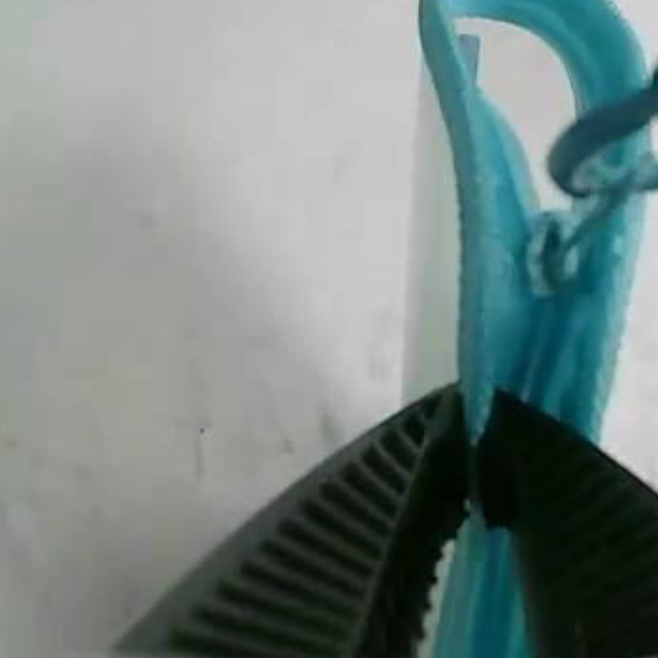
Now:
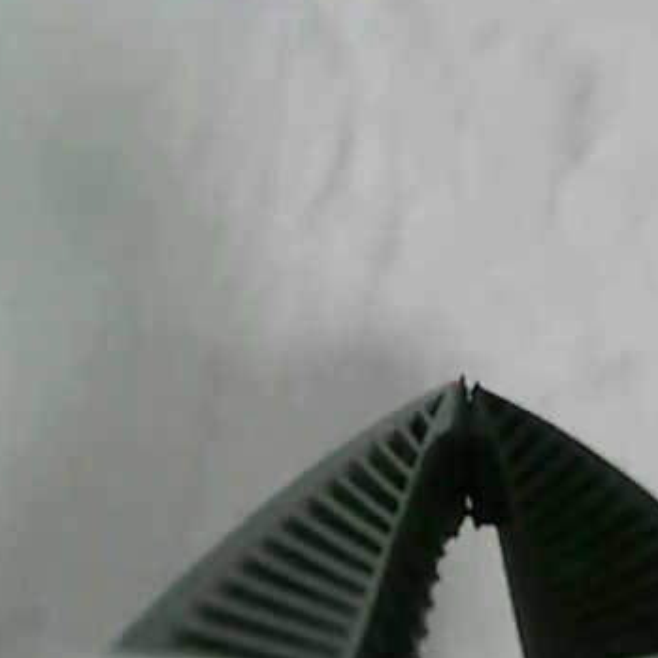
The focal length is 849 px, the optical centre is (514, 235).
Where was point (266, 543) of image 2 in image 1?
on the gripper
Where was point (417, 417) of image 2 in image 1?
on the gripper
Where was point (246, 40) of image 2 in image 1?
out of view
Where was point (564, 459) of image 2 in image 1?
on the gripper
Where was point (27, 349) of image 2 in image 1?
out of view
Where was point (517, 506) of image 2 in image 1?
on the gripper
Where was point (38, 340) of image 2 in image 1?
out of view
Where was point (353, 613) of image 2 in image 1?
on the gripper
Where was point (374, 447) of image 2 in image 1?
on the gripper
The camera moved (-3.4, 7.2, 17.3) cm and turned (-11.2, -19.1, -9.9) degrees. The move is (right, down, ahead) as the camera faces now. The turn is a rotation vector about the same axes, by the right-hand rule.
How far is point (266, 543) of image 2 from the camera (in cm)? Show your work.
Same point in image 1: it moves with the camera, so can't triangulate
Depth by eye: about 9.5 cm
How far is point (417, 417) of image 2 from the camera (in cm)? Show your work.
Same point in image 1: it moves with the camera, so can't triangulate
Depth by eye: about 12.1 cm
